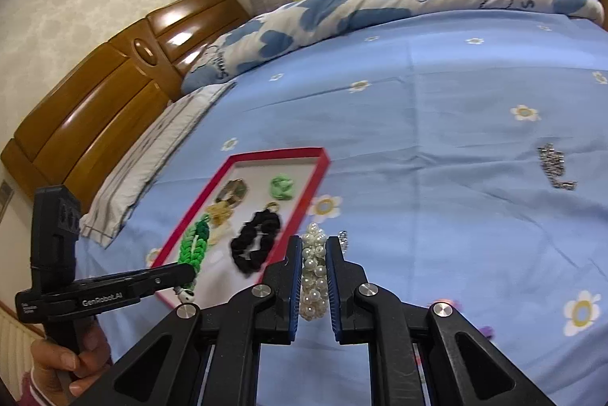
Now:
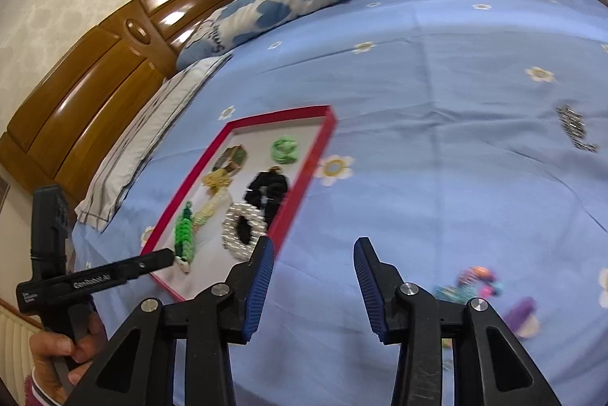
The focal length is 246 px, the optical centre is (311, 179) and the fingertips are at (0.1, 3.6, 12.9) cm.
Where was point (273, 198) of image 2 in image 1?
[268, 233]
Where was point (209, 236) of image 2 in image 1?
[211, 264]
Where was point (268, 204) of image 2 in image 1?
[262, 239]
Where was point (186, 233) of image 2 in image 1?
[200, 252]
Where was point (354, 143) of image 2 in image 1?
[344, 184]
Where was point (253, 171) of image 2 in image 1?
[252, 205]
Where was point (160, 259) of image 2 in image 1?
[178, 274]
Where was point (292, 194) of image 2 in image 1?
[286, 229]
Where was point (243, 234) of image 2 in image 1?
[242, 266]
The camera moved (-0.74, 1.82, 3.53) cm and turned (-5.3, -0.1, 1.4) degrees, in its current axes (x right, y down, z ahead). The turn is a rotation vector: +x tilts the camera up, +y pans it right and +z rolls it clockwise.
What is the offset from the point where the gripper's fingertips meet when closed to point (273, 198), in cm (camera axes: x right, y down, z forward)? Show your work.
Same point in image 1: (268, 233)
Lens distortion: too large to triangulate
Depth by eye ~ 25.6 cm
Right of the camera = (x - centre x) * depth / focal length = (273 - 311) * 25.6 / 246 = -4.0 cm
Down from the camera = (y - centre y) * depth / focal length = (198 - 179) * 25.6 / 246 = 2.0 cm
Offset = (right, down, depth) - fingertips = (-4.0, 2.0, 25.6) - (0.1, 3.6, 12.9) = (-4.1, -1.6, 12.7) cm
Between the fingers? no
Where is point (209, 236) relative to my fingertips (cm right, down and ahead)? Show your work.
Same point in image 1: (211, 264)
Lens distortion: too large to triangulate
Depth by eye ~ 28.8 cm
Right of the camera ~ -13.0 cm
Down from the camera ~ 7.3 cm
Offset = (right, down, depth) - fingertips = (-13.0, 7.3, 28.8) - (0.1, 3.6, 12.9) = (-13.1, 3.7, 15.9) cm
Between the fingers? no
